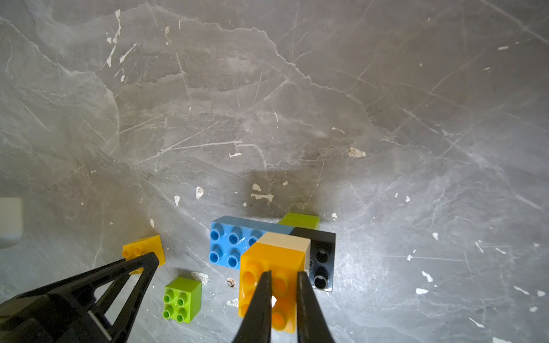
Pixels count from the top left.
What's the minimum gripper opening that fits around the green brick at (184, 289), in inches? Just the number.
1.4
How far is the yellow brick at (266, 257) to the green brick at (184, 289), in inches? Just the number.
5.9
What's the distance from my viewpoint to the green brick at (184, 289), in inches? Just the number.
7.4
Find the depth of the yellow brick at (266, 257). (in inches) Just the number.
3.5
